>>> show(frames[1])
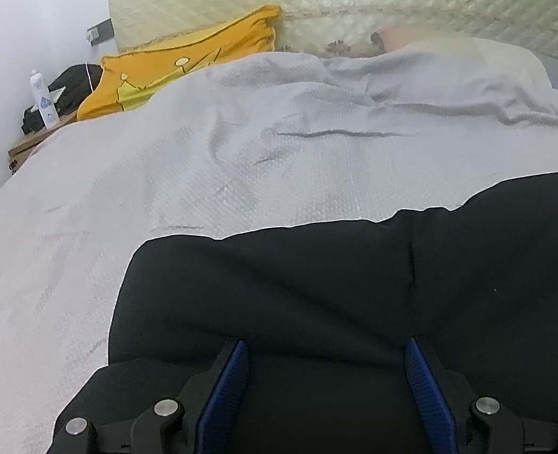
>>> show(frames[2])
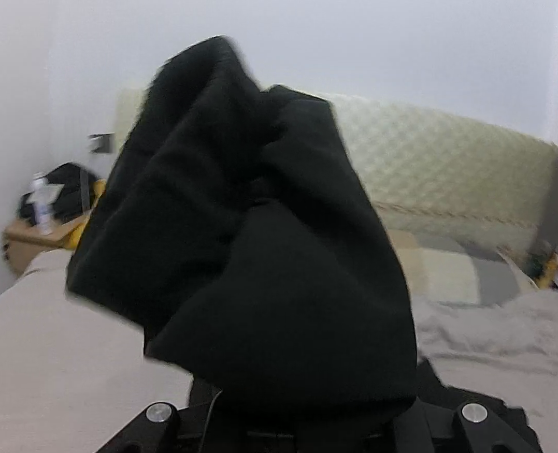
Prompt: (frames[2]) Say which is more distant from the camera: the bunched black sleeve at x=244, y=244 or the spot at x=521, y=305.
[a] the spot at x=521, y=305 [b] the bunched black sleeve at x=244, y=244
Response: [a] the spot at x=521, y=305

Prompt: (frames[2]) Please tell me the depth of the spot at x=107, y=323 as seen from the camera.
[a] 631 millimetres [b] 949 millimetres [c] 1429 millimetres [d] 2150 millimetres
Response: [a] 631 millimetres

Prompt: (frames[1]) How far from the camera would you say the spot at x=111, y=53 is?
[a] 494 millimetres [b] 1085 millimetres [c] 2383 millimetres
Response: [b] 1085 millimetres

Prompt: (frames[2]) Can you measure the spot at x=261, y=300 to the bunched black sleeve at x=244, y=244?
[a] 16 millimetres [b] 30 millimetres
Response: [a] 16 millimetres

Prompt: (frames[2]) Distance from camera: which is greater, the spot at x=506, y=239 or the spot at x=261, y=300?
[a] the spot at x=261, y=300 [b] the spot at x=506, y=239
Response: [b] the spot at x=506, y=239

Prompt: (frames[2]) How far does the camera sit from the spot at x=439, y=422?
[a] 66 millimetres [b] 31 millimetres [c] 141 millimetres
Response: [a] 66 millimetres

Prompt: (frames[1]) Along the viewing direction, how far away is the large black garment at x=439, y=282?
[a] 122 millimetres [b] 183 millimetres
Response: [a] 122 millimetres

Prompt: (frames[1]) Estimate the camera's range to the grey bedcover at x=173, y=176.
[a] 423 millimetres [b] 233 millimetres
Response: [a] 423 millimetres

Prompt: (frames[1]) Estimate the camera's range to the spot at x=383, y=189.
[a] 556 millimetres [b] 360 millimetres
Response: [b] 360 millimetres

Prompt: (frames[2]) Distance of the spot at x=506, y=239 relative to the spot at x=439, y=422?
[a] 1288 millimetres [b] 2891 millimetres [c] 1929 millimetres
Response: [a] 1288 millimetres

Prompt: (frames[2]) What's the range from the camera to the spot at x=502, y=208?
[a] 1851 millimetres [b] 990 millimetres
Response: [b] 990 millimetres

